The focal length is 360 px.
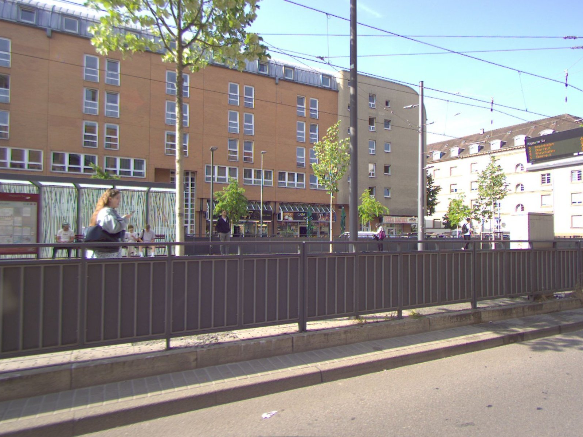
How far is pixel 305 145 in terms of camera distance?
40.3 metres

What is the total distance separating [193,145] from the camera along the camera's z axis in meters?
34.7

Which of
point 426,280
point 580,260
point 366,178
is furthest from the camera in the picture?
point 366,178

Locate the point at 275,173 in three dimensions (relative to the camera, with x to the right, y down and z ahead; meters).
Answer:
(-1.72, -4.69, 38.52)

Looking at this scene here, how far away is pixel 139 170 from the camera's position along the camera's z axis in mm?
33841

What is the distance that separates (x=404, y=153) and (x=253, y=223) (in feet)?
71.1

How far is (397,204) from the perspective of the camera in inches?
1778

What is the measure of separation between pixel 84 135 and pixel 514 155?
6098 centimetres

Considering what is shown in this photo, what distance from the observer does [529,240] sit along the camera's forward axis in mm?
6054

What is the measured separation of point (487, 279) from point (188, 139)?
108ft

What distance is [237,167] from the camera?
36.7 metres

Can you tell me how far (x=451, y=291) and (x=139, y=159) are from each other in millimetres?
35574

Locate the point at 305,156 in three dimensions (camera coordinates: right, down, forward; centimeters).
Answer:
(153, -674, 4022)

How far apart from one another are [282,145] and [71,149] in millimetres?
19681

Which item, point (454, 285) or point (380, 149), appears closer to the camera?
point (454, 285)

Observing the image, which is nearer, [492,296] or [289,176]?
[492,296]

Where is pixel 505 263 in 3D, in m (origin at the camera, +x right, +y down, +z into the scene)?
(3.37, 0.68, 5.59)

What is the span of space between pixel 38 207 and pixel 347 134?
13.0 metres

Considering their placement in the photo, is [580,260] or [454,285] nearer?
[454,285]

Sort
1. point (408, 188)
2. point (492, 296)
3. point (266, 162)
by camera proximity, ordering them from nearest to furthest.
point (492, 296) → point (266, 162) → point (408, 188)

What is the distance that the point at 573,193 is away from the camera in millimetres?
51815

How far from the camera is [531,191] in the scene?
56186mm

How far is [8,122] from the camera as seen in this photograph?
1124 inches
